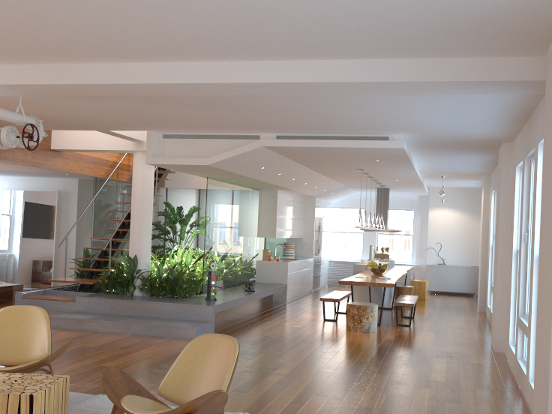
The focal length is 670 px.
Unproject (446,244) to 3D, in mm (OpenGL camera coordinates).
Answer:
(4409, -959, -17006)

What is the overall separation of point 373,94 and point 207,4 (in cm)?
195

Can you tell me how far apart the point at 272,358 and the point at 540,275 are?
3747 mm

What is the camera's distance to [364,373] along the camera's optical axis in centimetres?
689

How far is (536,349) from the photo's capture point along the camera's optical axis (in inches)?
177

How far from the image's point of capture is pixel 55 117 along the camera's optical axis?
8.18m

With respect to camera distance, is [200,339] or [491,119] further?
[491,119]

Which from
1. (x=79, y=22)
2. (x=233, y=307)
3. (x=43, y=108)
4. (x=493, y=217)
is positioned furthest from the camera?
(x=493, y=217)

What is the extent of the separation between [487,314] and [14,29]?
10.1 m

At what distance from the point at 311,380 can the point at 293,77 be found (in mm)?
2985

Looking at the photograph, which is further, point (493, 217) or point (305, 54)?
point (493, 217)

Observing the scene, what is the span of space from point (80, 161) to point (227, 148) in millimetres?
3747

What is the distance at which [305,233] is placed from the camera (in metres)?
15.9

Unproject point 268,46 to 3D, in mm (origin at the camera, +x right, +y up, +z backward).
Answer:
(-50, 1169, -4878)

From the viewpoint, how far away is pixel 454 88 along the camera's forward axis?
5159 millimetres

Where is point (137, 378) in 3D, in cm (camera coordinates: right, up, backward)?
(-131, -163, -632)

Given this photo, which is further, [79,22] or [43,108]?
[43,108]

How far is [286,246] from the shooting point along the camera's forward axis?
15166mm

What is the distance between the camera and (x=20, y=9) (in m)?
4.33

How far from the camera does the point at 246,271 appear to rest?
12965 millimetres

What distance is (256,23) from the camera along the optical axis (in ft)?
14.3

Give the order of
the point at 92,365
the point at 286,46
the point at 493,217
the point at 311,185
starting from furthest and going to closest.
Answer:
the point at 311,185 > the point at 493,217 > the point at 92,365 > the point at 286,46

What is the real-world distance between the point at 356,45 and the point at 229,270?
7.70 metres
